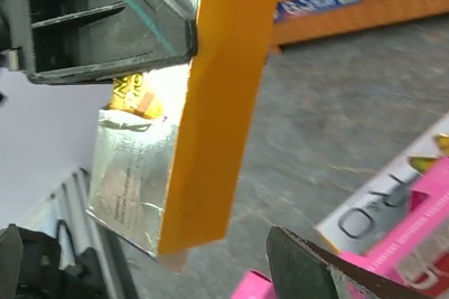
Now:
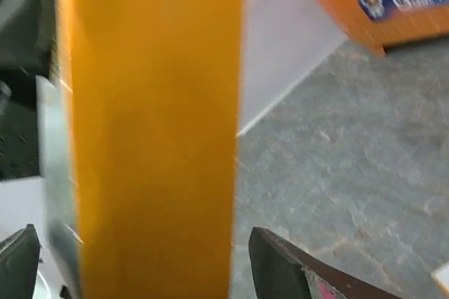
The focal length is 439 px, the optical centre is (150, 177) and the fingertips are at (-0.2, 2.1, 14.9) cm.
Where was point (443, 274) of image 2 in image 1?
[323, 227]
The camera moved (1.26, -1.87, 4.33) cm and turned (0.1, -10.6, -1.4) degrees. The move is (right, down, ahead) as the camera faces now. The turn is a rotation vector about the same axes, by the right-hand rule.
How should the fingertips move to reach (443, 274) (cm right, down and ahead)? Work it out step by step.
Match in image 1: (323, 227)
Lens distortion: small
Without the rotation = (323, 227) rotated by (-0.1, 10.6, 1.4) degrees = (424, 238)
Parallax in y = 238 - 274 = -36 px
Pixels from centre = 238 - 177 = 61 px
Depth = (focal length * move down - pixels from centre * move ahead) / parallax = (439 * (-1.87) - 61 * 4.33) / (-36) = (-820.93 - 264.13) / (-36) = -1085.06 / (-36) = 30.1 cm
Right of the camera: about 20.4 cm
Down from the camera: about 6.7 cm
From the fingertips = (right, down, depth) - fingertips = (20.4, 6.7, 30.1) - (-0.2, 2.1, 14.9) = (20.6, 4.6, 15.2) cm
Would closing now pinch that exact spot? no
